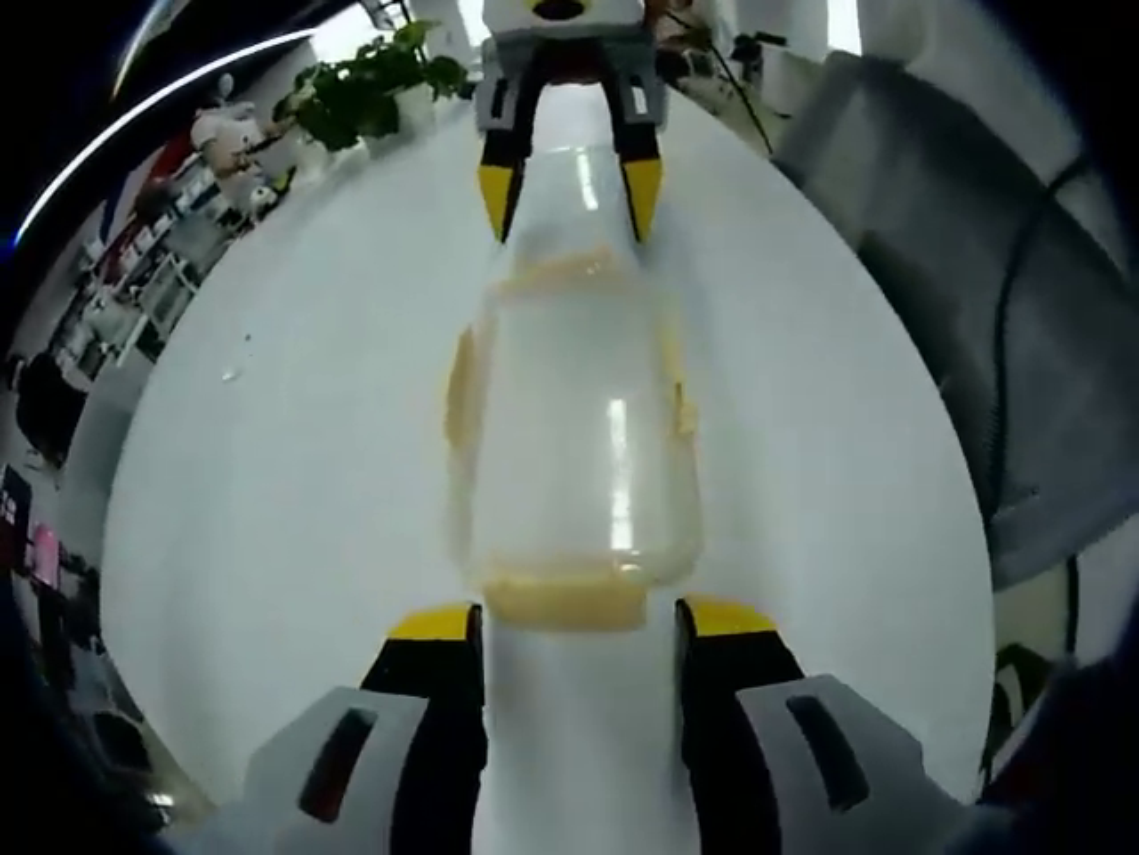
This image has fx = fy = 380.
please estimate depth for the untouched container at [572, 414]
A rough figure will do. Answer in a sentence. The camera is separated from the untouched container at [572, 414] by 19 cm.
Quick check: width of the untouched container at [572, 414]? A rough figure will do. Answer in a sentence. The untouched container at [572, 414] is approximately 12 cm in width.
